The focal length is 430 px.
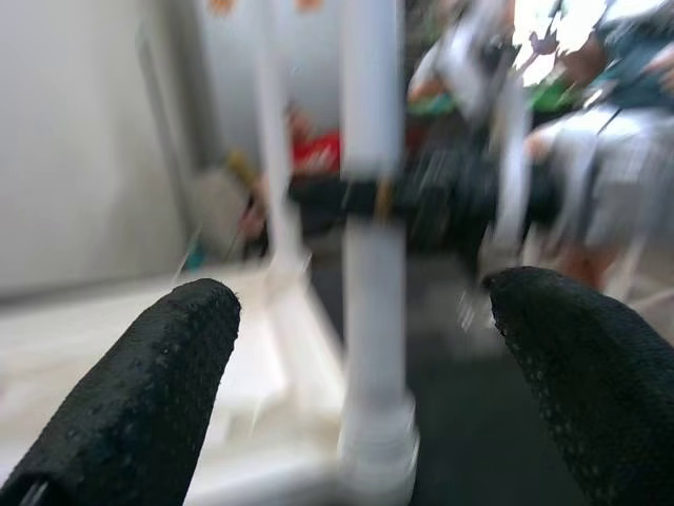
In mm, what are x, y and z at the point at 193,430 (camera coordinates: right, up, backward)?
(-24, -30, -71)

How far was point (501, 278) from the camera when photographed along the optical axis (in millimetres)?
98

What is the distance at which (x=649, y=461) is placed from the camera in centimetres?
5.8

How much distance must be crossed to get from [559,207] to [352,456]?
230 millimetres

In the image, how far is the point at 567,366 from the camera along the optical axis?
0.075 metres

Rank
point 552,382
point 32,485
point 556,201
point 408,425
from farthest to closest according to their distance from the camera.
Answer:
point 408,425 → point 556,201 → point 552,382 → point 32,485

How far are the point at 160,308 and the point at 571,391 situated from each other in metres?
0.074

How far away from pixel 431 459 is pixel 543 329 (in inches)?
12.28

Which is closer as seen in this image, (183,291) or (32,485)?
(32,485)

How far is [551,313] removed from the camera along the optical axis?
0.262 ft

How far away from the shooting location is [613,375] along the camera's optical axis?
6.5 cm

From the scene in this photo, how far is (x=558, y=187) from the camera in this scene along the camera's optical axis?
7.96 inches

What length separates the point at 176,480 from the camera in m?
0.066

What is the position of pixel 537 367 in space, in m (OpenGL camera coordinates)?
(0.039, -0.023, -0.084)

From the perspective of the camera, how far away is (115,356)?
0.215 feet

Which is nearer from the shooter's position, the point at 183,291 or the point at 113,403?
the point at 113,403
